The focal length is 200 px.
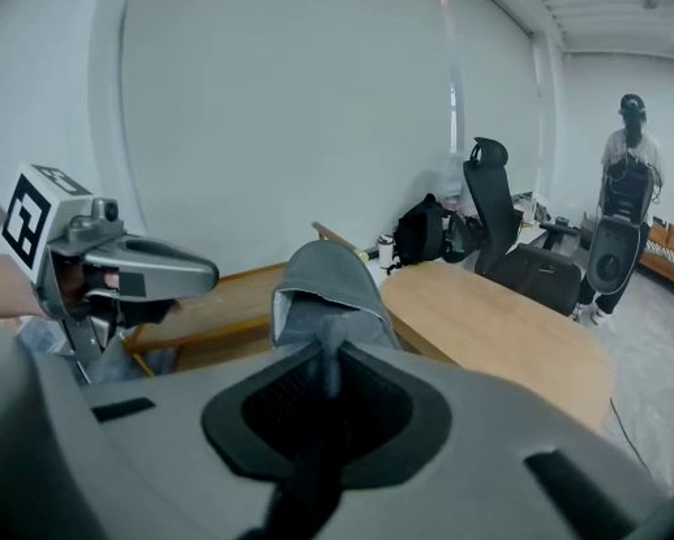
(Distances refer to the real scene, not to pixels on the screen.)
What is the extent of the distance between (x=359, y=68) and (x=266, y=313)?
109.4 centimetres

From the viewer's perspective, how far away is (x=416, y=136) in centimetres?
92.5

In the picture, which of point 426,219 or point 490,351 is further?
point 426,219

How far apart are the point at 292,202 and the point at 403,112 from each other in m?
0.773

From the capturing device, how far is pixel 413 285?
0.896 m

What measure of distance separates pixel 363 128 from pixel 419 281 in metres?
0.785

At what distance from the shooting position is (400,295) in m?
0.847

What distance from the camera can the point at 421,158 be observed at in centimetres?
100.5

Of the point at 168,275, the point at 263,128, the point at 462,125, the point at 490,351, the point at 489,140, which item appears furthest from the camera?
the point at 462,125

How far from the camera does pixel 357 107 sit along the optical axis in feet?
2.402

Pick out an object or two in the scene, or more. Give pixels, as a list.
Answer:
- slipper (329, 287)

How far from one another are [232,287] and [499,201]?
1.390 metres

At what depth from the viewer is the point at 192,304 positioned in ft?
1.836

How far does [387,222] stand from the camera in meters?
1.102

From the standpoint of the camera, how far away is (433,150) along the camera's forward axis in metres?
1.014

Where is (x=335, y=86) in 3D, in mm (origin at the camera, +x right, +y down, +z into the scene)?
(0, -798, 648)

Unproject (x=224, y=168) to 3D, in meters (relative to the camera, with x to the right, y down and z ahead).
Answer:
(-0.441, -0.386, 0.640)

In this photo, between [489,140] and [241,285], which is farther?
[489,140]
